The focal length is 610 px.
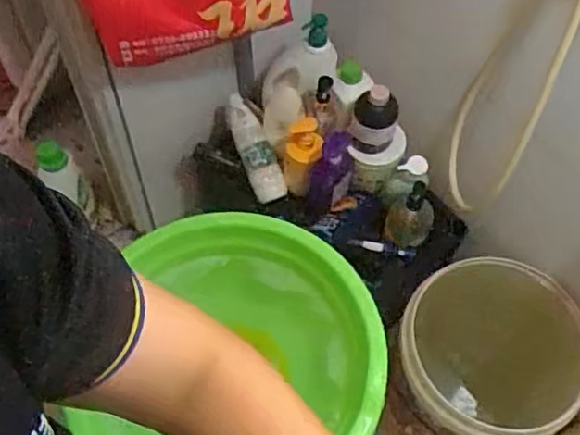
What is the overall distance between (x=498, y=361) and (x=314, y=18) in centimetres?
77.5

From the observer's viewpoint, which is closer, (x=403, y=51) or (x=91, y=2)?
(x=91, y=2)

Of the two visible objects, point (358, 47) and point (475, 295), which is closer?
point (475, 295)

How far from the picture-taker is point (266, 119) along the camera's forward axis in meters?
1.31

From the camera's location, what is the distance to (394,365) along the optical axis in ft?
3.69

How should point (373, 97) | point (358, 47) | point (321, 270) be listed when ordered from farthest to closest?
point (358, 47), point (373, 97), point (321, 270)

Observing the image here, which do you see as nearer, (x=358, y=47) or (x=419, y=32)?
(x=419, y=32)

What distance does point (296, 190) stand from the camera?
1233 mm

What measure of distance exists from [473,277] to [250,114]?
556mm

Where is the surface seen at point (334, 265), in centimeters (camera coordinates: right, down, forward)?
(6.1, 6.6, 85.1)

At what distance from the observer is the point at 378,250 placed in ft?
3.98

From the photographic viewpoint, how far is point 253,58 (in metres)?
1.29

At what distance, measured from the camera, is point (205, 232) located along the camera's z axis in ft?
3.00

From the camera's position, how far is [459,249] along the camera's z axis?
3.901 ft

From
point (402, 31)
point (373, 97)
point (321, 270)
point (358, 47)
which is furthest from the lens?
point (358, 47)

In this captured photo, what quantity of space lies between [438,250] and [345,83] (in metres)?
0.36

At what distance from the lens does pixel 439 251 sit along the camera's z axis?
118.0 cm

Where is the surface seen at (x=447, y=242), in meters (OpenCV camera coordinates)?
(0.301, 0.047, 1.174)

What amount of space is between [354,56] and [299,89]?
8.60 inches

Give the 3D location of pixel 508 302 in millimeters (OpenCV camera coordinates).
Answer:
(423, 164, 1189)

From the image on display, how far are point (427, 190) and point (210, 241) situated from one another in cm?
45.7

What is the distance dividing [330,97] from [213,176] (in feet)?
1.06

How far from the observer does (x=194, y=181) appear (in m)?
1.36
